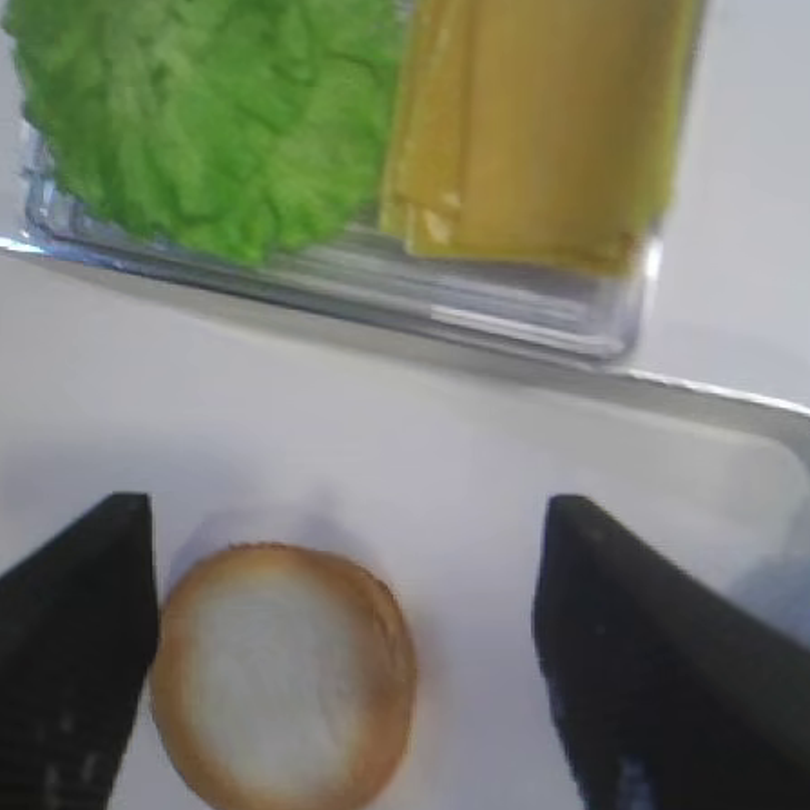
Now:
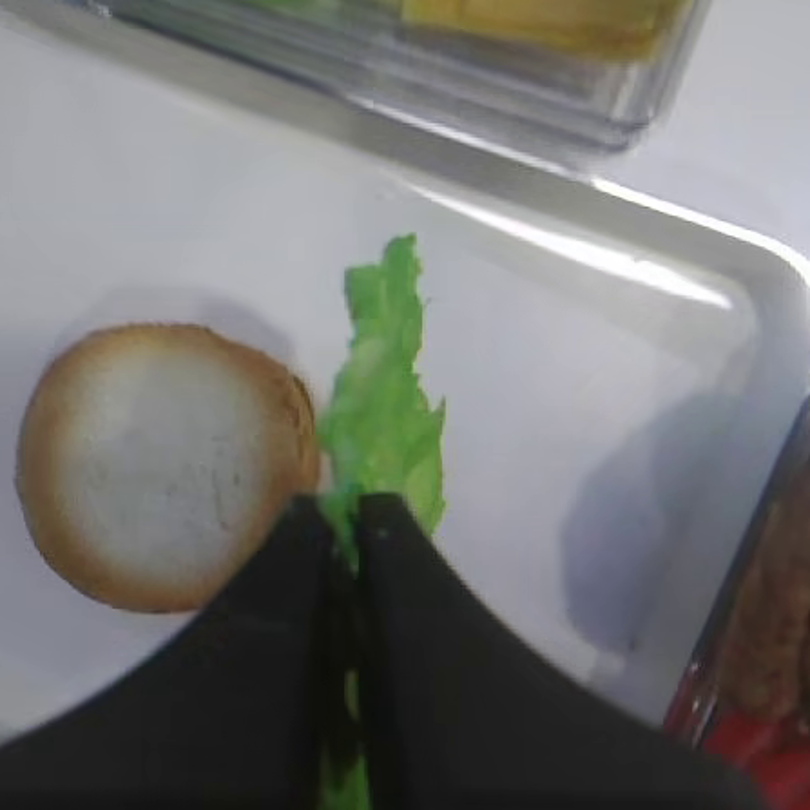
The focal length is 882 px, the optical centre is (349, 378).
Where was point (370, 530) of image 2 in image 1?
on the gripper
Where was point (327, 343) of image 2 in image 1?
[405, 543]
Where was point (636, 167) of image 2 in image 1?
[664, 349]
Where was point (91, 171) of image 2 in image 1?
[186, 421]
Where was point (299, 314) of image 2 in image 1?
[378, 523]
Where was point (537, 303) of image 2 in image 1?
[594, 487]
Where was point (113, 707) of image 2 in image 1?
on the gripper
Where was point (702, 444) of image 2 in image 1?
[782, 607]
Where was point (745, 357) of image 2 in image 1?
[808, 516]
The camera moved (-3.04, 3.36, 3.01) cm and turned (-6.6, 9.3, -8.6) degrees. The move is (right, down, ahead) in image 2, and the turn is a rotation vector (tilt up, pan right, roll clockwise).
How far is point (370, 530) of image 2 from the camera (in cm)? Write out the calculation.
Same point in image 1: it moves with the camera, so can't triangulate
Depth by eye ~ 10.5 cm
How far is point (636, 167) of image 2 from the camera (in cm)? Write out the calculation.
Same point in image 1: (664, 349)
Lens distortion: small
Without the rotation = (664, 349) rotated by (6.6, -9.3, 8.6) degrees = (520, 286)
Shift in y = 286 - 167 = 119 px
Pixels from centre = 286 - 378 = -92 px
Depth = (focal length * move down - pixels from centre * move ahead) / shift = (882 * 3.36 - (-92) * 3.01) / 119 = (2963.52 - (-276.92)) / 119 = 3240.44 / 119 = 27.2 cm
